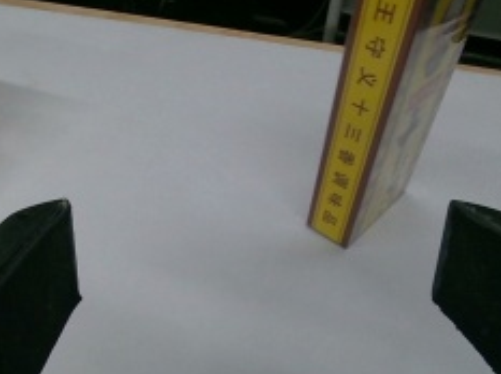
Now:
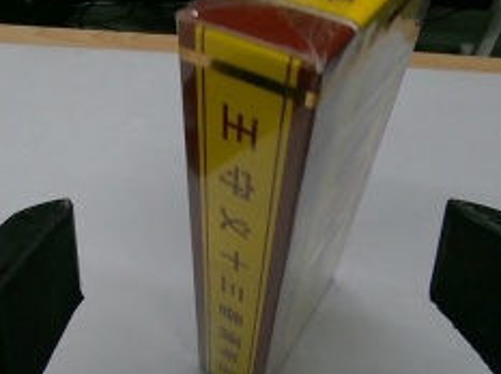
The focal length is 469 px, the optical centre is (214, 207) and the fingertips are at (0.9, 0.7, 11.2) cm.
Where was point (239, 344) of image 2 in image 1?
[346, 187]
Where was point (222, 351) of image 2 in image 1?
[331, 197]
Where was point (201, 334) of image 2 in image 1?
[317, 185]
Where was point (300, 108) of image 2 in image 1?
out of view
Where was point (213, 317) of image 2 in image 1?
[332, 164]
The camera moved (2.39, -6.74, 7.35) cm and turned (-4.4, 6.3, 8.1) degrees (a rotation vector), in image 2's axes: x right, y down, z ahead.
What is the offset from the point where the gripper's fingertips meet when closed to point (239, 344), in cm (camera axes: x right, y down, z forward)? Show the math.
Same point in image 1: (346, 187)
Lens distortion: small
Corrected for the turn = (346, 187) rotated by (4.4, -6.3, -8.1) degrees = (286, 137)
Disparity in y = 137 - 344 = -207 px
Pixels from centre = 137 - 207 = -70 px
Depth = (focal length * move down - pixels from centre * move ahead) / disparity = (469 * (-6.74) - (-70) * 7.35) / (-207) = (-3161.06 - (-514.5)) / (-207) = -2646.56 / (-207) = 12.8 cm
Right of the camera = (x - centre x) * depth / focal length = (239 - 214) * 12.8 / 469 = 0.7 cm
Down from the camera = (y - centre y) * depth / focal length = (344 - 207) * 12.8 / 469 = 3.7 cm
From the fingertips = (right, down, depth) - fingertips = (0.7, 3.7, 12.8) - (0.9, 0.7, 11.2) = (-0.2, 3.0, 1.6) cm
Would closing now pinch that exact spot? no
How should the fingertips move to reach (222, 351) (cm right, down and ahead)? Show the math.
Same point in image 1: (331, 197)
Lens distortion: small
Corrected for the turn = (331, 197) rotated by (4.4, -6.3, -8.1) degrees = (273, 149)
Disparity in y = 149 - 351 = -202 px
Pixels from centre = 149 - 207 = -58 px
Depth = (focal length * move down - pixels from centre * move ahead) / disparity = (469 * (-6.74) - (-58) * 7.35) / (-202) = (-3161.06 - (-426.3)) / (-202) = -2734.76 / (-202) = 13.5 cm
Right of the camera = (x - centre x) * depth / focal length = (222 - 214) * 13.5 / 469 = 0.2 cm
Down from the camera = (y - centre y) * depth / focal length = (351 - 207) * 13.5 / 469 = 4.1 cm
From the fingertips = (right, down, depth) - fingertips = (0.2, 4.1, 13.5) - (0.9, 0.7, 11.2) = (-0.7, 3.4, 2.3) cm
Would closing now pinch that exact spot? no
